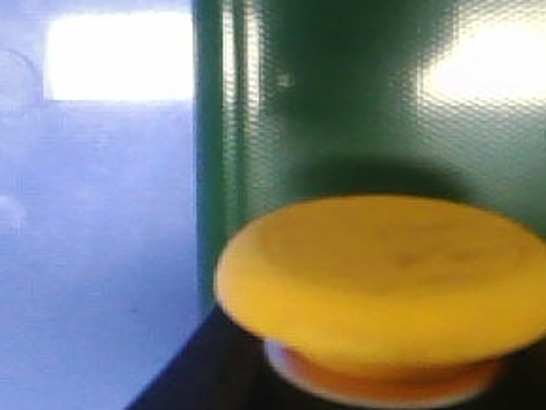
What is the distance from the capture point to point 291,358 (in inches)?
4.12

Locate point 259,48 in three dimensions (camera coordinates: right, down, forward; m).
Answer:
(-0.002, -0.025, 0.147)

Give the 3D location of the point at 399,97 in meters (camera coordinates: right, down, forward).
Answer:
(0.020, -0.017, 0.146)

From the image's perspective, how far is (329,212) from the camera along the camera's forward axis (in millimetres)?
130

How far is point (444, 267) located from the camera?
0.360 ft

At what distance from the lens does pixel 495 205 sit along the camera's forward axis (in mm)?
147

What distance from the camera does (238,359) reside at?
0.343 feet

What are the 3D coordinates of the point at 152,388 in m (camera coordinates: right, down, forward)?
(-0.012, 0.019, 0.100)

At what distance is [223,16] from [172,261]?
86 millimetres

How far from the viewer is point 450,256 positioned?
0.113 m

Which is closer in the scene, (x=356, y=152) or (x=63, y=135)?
(x=356, y=152)

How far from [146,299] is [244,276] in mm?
116

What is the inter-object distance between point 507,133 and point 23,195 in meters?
0.122

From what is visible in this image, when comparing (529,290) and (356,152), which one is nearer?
(529,290)

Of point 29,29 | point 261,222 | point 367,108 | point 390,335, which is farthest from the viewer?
point 29,29

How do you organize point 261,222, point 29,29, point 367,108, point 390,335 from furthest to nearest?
1. point 29,29
2. point 367,108
3. point 261,222
4. point 390,335

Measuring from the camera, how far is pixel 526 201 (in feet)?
0.481

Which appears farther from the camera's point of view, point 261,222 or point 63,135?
point 63,135

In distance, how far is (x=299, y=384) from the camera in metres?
0.103

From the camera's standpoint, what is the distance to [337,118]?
148mm

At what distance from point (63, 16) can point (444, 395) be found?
14.6 cm

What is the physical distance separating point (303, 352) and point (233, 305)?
12 millimetres
